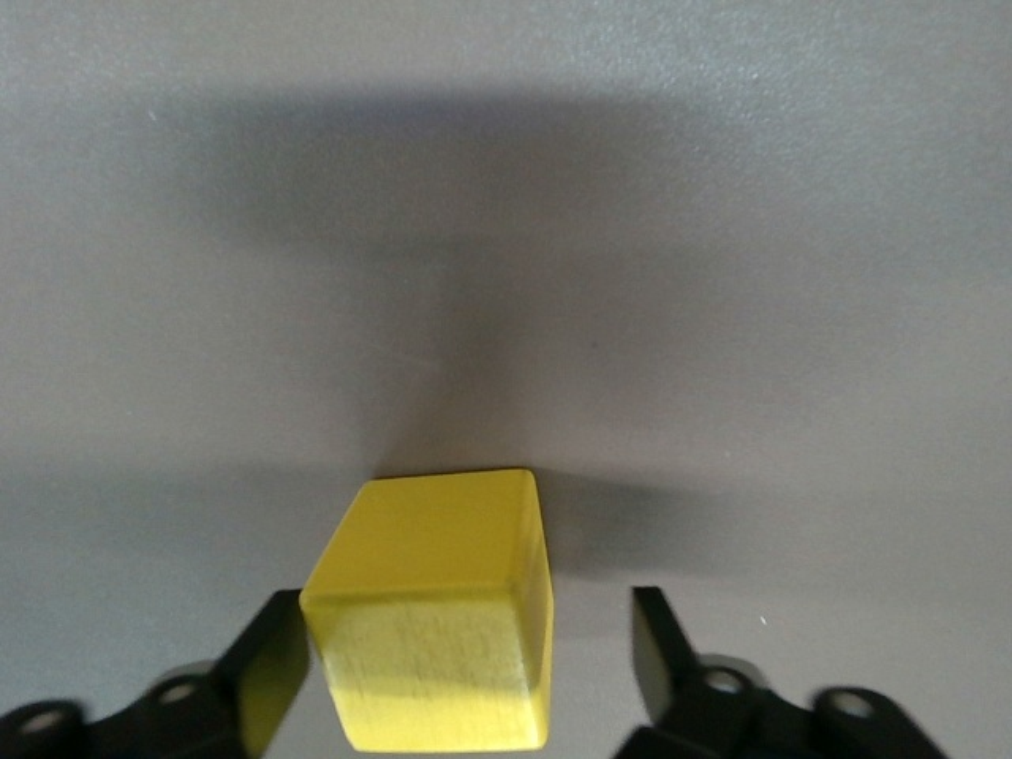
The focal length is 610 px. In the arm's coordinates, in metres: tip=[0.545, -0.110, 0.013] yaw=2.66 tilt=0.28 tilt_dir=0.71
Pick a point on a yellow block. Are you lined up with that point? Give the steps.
Yellow block: at (427, 600)
Going straight down, the gripper lands at: (469, 604)
Error right in the image ≈ -0.004 m
Error up in the image ≈ 0.025 m
Image right, in the arm's axes = (cos(yaw), sin(yaw)) = (cos(2.66), sin(2.66)) = (-0.886, 0.463)
Image up, in the arm's axes = (-sin(yaw), cos(yaw)) = (-0.463, -0.886)
Move = error right × image right + error up × image up = -0.004 × (-0.886, 0.463) + 0.025 × (-0.463, -0.886) = (-0.008, -0.024) m
Target = tip + move = (0.545, -0.110) + (-0.008, -0.024) = (0.537, -0.134) m
Length of the move = √((-0.008)² + (-0.024)²) = 0.025 m
Lined up (within 0.02 m)? 0.025 ≥ 0.02, so no
